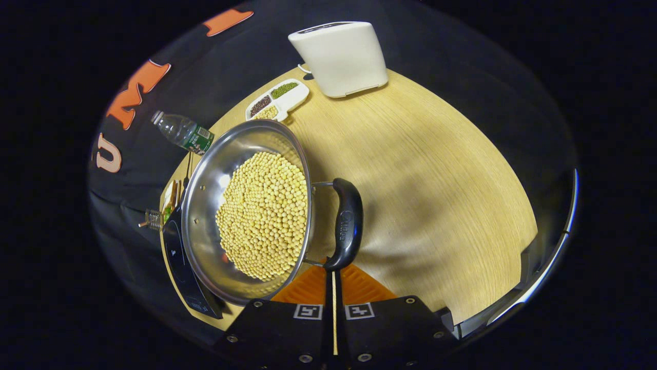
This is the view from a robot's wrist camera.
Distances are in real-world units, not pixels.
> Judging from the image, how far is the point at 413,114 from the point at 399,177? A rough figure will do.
106 mm
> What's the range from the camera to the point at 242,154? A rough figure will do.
236 mm
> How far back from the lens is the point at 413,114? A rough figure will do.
175 mm
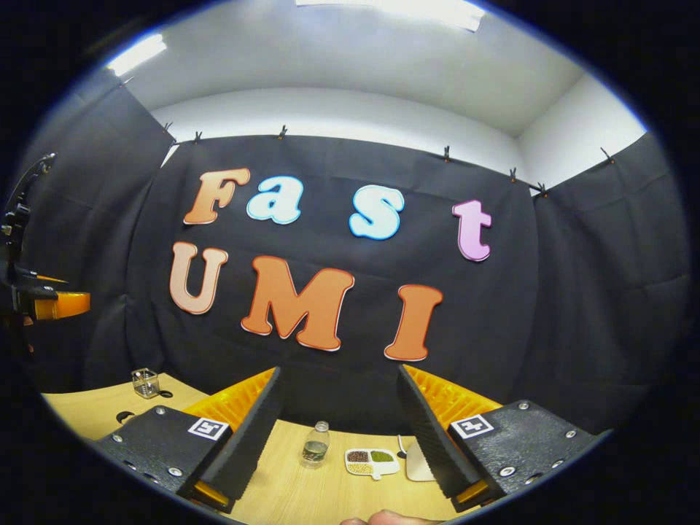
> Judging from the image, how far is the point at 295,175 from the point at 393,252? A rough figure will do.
411 mm
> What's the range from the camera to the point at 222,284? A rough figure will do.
634 mm
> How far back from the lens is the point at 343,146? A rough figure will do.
687 mm
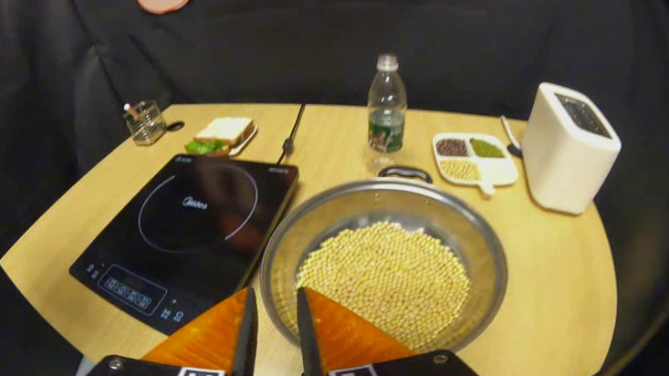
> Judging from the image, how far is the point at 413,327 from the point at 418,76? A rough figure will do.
625 mm
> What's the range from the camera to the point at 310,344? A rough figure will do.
93 mm
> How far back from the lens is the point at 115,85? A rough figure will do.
688 mm
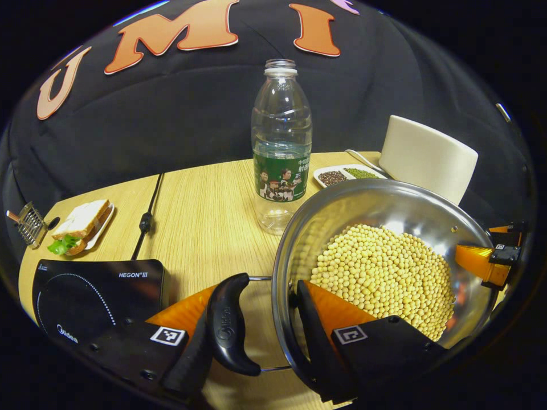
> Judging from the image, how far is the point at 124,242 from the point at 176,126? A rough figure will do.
321 mm
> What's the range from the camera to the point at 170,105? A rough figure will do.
306 mm
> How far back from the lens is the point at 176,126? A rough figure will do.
347 mm
